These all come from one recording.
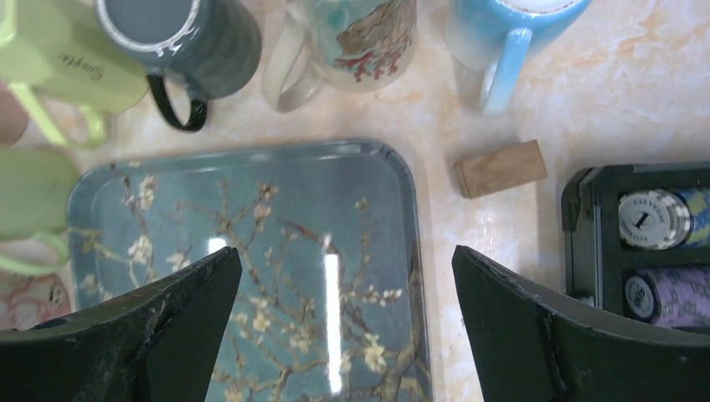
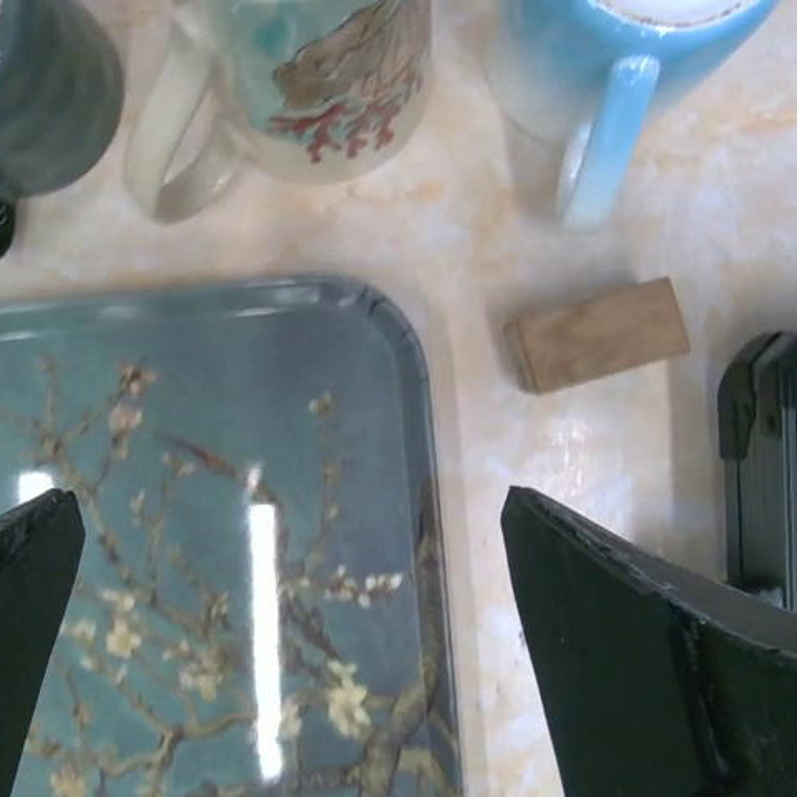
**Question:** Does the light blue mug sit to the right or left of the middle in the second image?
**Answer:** Right

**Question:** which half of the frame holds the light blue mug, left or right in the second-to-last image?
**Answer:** Right

